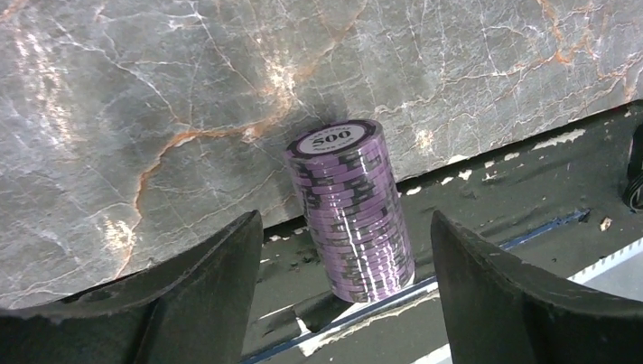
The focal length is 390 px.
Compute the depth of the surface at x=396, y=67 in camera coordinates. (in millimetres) It's 172 mm away.
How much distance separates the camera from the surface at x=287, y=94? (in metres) Around 0.159 m.
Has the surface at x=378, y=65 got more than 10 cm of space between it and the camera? yep
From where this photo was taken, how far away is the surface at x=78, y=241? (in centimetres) Estimated at 15.0 cm.
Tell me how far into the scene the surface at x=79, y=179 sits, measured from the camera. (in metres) 0.143 m, roughly.
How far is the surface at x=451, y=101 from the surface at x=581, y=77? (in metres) roughly 0.095 m
